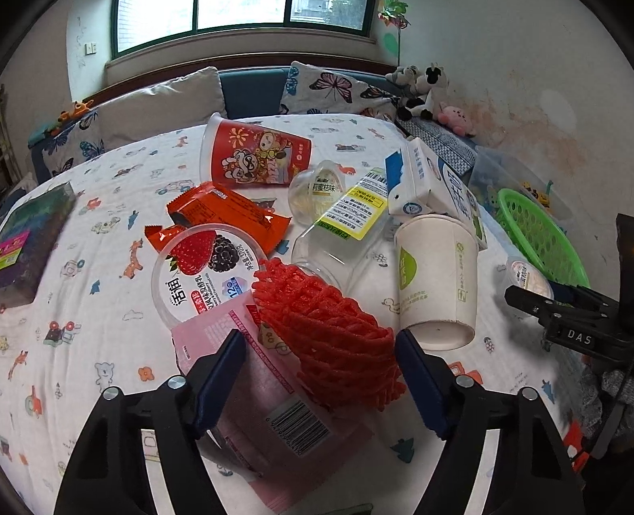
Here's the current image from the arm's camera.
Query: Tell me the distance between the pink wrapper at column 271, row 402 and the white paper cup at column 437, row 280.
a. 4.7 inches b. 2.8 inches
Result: a.
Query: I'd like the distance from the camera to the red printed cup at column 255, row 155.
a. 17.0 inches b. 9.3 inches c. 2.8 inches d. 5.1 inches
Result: b.
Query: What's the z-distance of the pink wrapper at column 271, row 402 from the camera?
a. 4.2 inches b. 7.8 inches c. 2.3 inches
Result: a.
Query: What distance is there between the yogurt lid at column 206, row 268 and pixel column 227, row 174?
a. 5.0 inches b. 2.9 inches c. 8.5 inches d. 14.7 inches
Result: a.
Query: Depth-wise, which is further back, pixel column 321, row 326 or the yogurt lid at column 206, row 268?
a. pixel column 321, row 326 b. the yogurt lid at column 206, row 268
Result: b.
